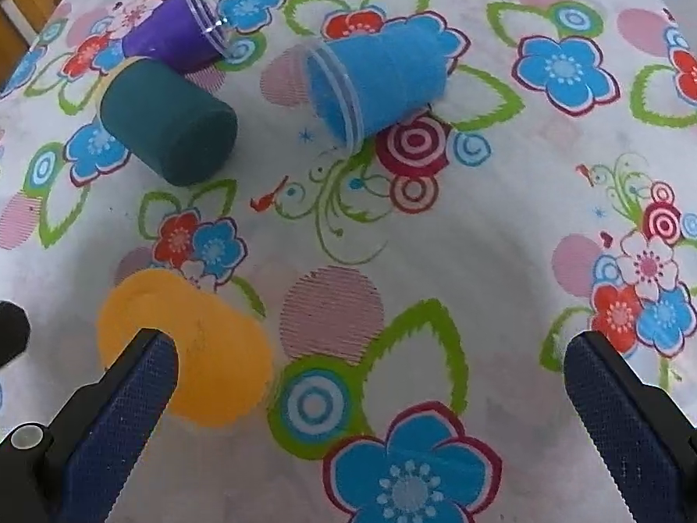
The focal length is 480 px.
Query: Hooking the purple cup at (185, 33) and towing it rightward across the picture would take it which way, away from the centre or toward the centre?
Result: Toward the centre
Query: Splitting the picture with one vertical line so the blue cup at (367, 82) and the purple cup at (185, 33) land on different sides, which side gets the blue cup at (367, 82): left or right?
Result: Right
